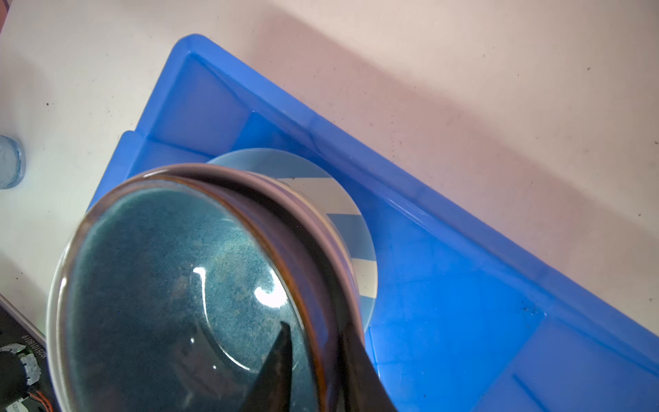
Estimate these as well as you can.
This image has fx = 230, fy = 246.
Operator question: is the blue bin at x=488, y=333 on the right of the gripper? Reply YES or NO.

YES

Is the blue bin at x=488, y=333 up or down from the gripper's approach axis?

down

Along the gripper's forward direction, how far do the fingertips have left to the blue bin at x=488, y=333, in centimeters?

7.6

